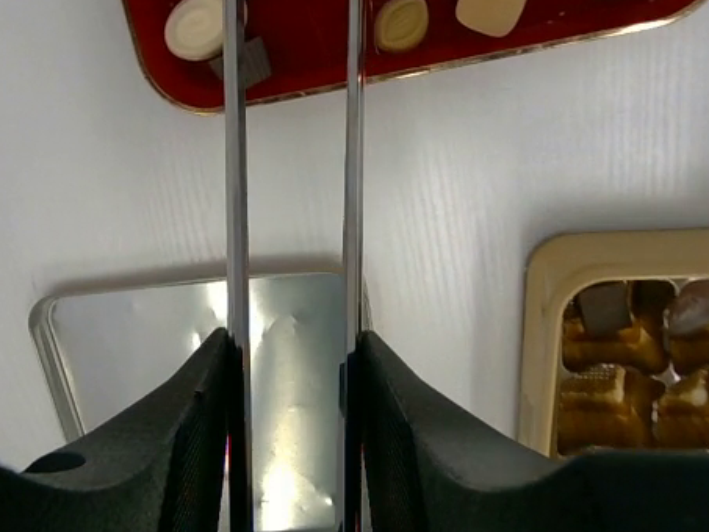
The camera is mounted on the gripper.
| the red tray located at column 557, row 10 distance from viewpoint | 10 inches |
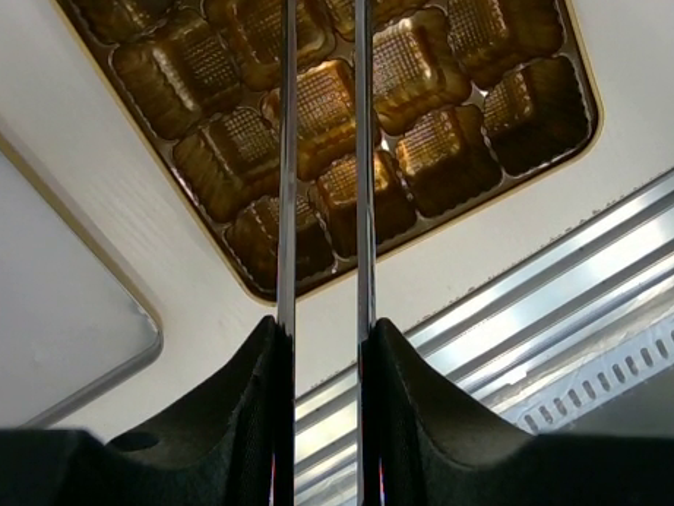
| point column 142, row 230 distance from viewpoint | 12 inches |
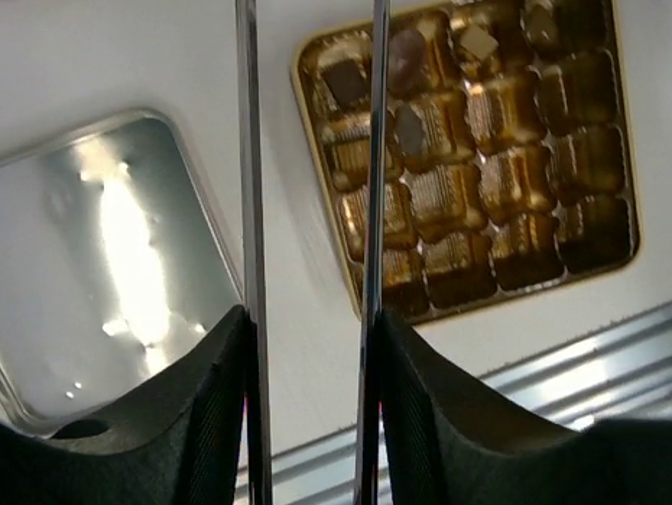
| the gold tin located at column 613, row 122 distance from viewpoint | 13 inches |
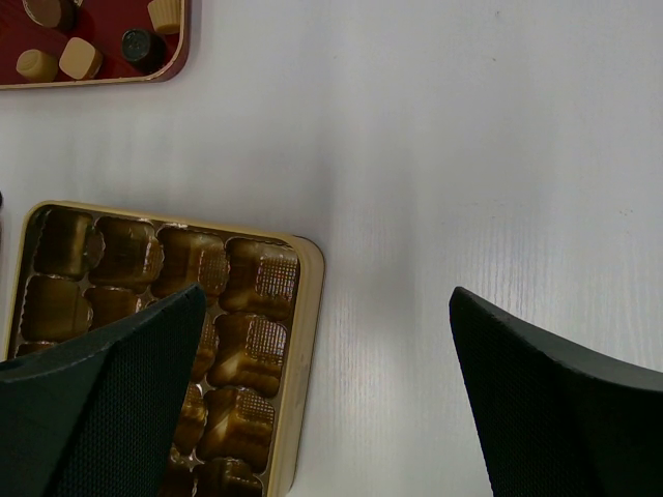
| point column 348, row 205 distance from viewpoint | 10 inches |
